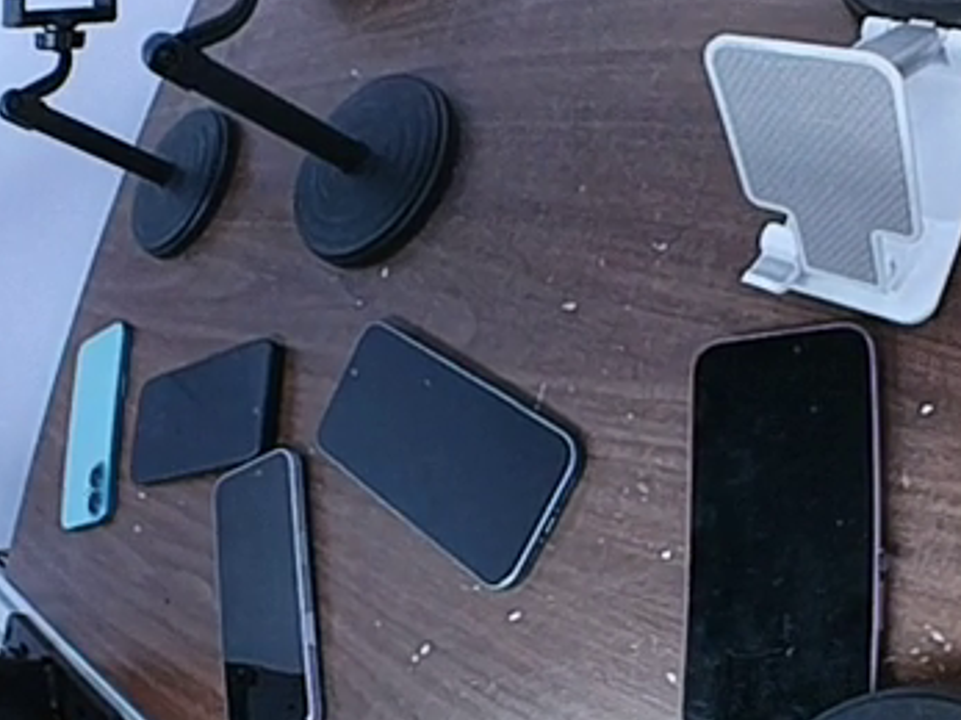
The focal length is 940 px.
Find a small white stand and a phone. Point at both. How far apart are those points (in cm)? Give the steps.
Small white stand: pixel (865, 139), depth ≈ 24.4 cm
Phone: pixel (466, 461), depth ≈ 40.6 cm
Offset across the image ≈ 15.0 cm
Depth offset = 40.6 - 24.4 = 16.2 cm
Total distance = √(offset across the image² + depth offset²) = √(15.0² + 16.2²) = 22.1 cm
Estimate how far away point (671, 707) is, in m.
0.332
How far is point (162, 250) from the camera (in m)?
0.609
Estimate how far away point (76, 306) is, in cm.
75.6
